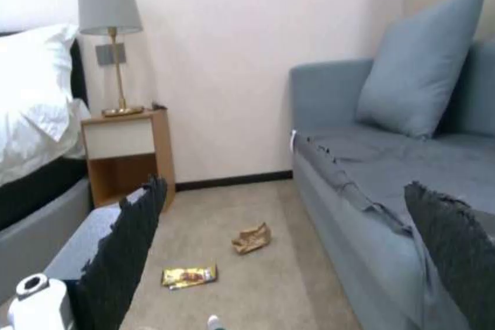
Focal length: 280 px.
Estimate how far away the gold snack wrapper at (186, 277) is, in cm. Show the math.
True span ≈ 20.5 cm
Edges: (162, 280), (217, 275)
Span in the image = √((217 − 162)² + (280 − 275)²) = 55 px
Depth = focal length × true span ÷ span in the image = 280 × 20.5 ÷ 55 = 104.4 cm
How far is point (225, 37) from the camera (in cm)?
181.3
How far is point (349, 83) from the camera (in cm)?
173.0
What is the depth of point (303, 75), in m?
1.745
